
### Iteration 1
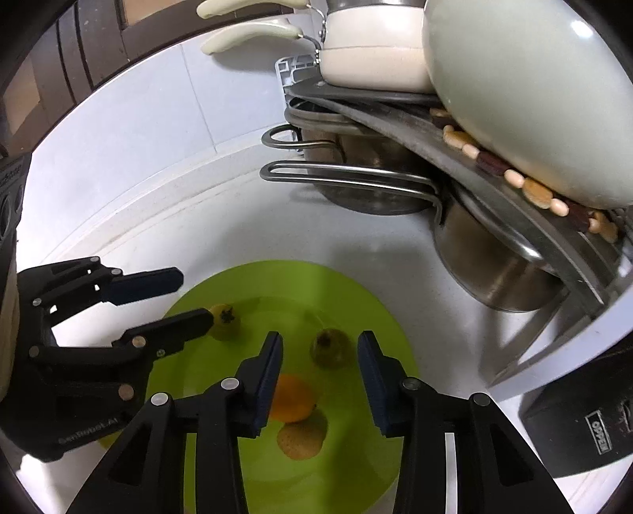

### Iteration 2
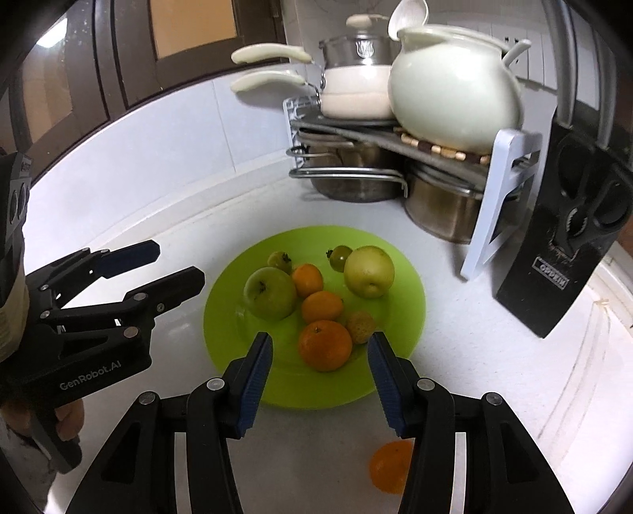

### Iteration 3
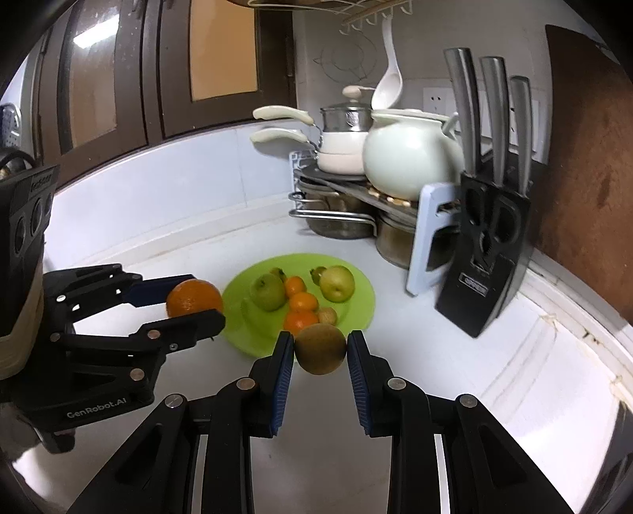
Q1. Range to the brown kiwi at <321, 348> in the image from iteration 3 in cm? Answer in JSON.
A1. {"value_cm": 11.5}

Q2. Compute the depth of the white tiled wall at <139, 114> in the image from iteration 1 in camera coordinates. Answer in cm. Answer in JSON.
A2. {"value_cm": 22.1}

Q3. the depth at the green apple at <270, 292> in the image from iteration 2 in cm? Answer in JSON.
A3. {"value_cm": 20.7}

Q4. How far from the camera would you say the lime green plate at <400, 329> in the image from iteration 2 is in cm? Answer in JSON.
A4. {"value_cm": 20.1}

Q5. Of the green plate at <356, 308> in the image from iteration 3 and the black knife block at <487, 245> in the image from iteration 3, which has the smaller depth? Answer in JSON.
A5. {"value": "black knife block"}

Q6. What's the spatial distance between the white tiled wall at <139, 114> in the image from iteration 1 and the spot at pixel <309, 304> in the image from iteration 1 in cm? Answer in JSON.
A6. {"value_cm": 35.6}

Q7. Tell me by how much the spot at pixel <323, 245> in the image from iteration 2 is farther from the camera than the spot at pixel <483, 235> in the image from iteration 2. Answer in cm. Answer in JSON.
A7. {"value_cm": 11.5}

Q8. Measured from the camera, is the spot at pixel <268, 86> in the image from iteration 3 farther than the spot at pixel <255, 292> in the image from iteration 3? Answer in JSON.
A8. {"value": true}

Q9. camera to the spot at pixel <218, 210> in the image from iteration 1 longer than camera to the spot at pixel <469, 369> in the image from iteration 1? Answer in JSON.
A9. {"value": true}

